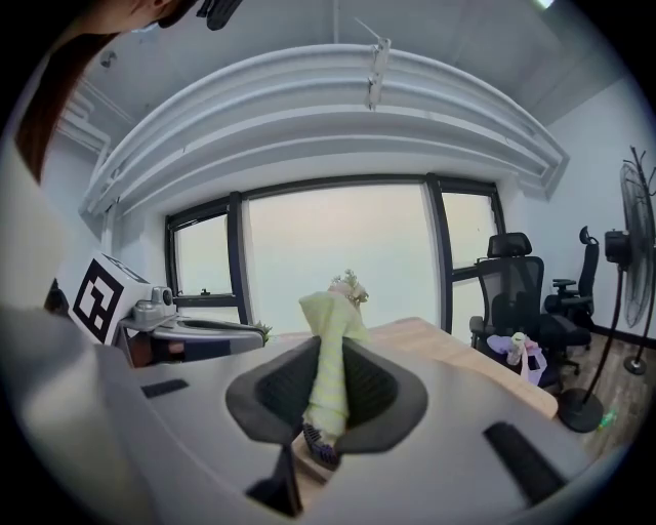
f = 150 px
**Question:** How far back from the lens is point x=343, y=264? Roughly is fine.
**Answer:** Approx. 120 cm

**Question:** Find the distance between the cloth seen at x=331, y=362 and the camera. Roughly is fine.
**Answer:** Approx. 9 cm

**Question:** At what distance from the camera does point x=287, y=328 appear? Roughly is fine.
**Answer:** Approx. 123 cm

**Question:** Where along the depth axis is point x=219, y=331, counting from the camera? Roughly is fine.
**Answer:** Approx. 12 cm

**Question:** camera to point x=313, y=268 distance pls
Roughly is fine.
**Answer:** Approx. 121 cm

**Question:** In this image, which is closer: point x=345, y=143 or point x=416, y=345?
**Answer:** Point x=416, y=345

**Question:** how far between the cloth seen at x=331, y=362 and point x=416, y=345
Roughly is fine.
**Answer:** Approx. 62 cm

